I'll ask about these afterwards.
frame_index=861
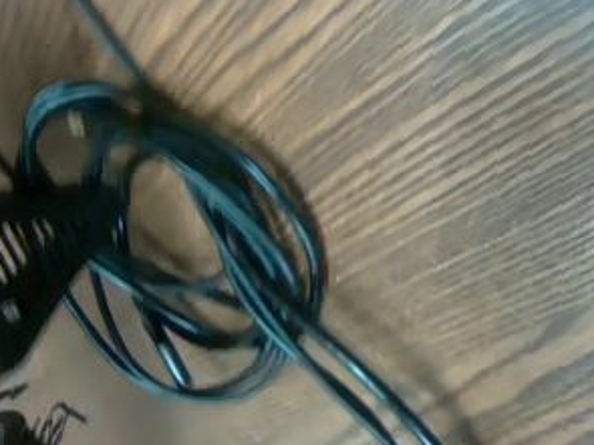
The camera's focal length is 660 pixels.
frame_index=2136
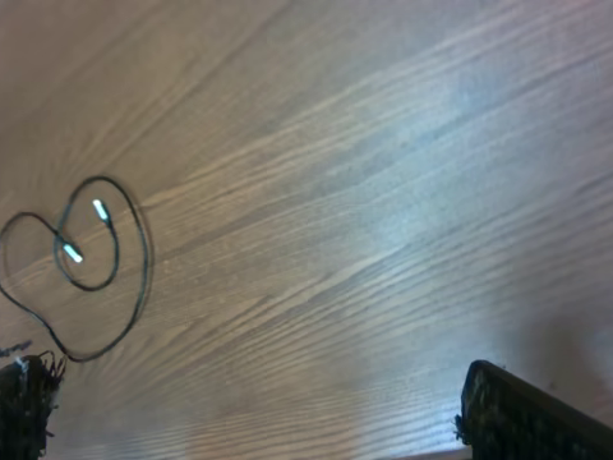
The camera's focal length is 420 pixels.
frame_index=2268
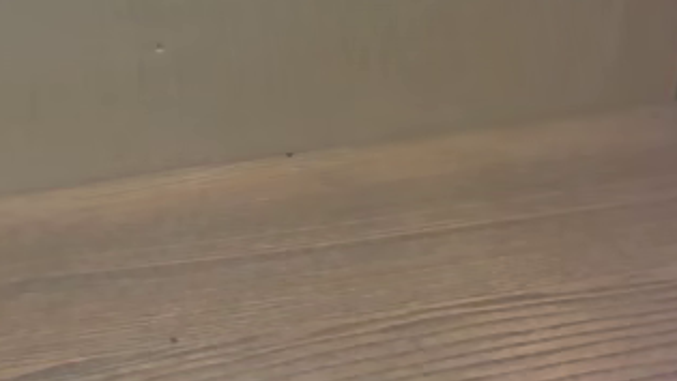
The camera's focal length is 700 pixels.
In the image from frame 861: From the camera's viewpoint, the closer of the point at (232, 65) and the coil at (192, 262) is the point at (232, 65).
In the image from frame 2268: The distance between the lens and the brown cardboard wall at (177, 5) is 57 cm.
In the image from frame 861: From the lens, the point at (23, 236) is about 26 cm away.
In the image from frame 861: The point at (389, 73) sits 20 cm from the camera.
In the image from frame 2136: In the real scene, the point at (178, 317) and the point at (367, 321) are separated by 23 cm, point to point.
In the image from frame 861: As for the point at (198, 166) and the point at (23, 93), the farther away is the point at (23, 93).
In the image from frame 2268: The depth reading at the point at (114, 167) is 61 cm.
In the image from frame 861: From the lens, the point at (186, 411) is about 34 cm away.
